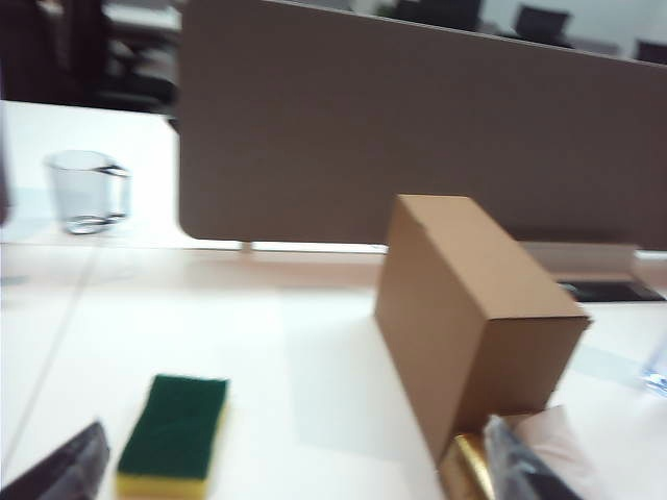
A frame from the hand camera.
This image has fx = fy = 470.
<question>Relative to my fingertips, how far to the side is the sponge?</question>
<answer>13.2 centimeters to the left</answer>
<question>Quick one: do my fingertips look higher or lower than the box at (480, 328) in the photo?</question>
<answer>lower</answer>
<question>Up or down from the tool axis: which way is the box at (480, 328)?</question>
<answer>down</answer>
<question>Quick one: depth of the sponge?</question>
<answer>about 37.4 centimeters</answer>
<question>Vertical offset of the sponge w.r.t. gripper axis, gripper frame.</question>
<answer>24.5 centimeters down</answer>
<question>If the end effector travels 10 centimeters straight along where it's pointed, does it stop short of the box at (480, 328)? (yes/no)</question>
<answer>yes</answer>
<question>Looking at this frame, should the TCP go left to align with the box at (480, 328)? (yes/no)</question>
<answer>no</answer>
